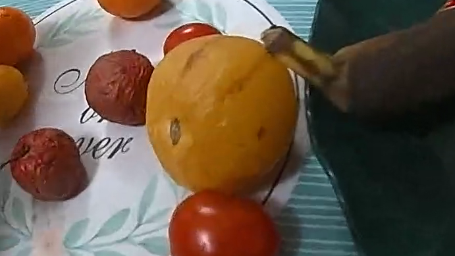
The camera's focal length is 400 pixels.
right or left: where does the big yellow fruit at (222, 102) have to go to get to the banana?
right
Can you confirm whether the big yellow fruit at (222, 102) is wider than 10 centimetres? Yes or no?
No.
